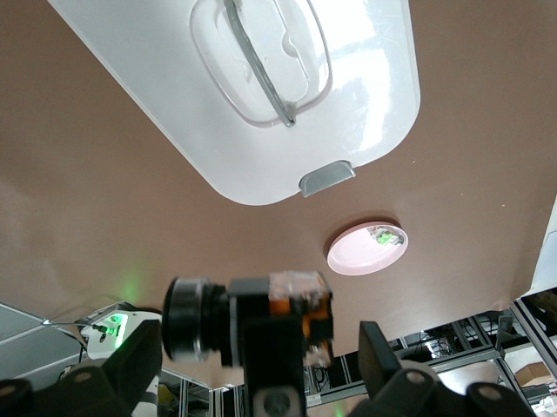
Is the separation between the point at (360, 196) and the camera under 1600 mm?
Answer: Yes
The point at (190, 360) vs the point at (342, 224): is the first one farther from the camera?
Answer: No
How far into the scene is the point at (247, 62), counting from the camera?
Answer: The depth is 280 mm.
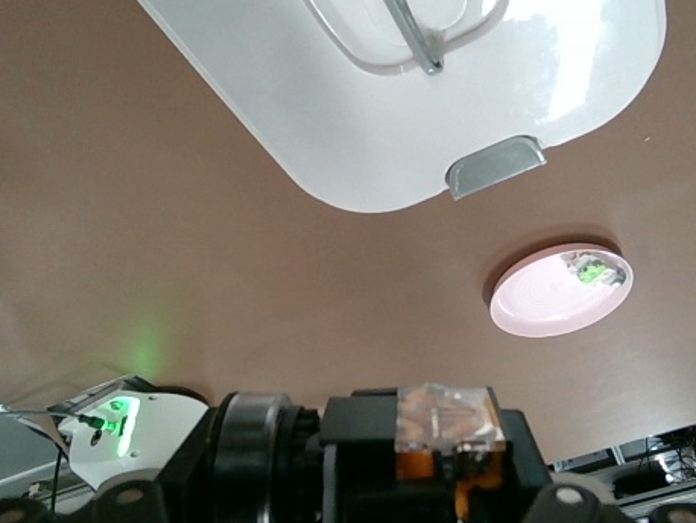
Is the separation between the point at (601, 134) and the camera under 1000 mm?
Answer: Yes
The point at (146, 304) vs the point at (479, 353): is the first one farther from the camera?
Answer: No
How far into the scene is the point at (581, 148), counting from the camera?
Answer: The depth is 567 mm.
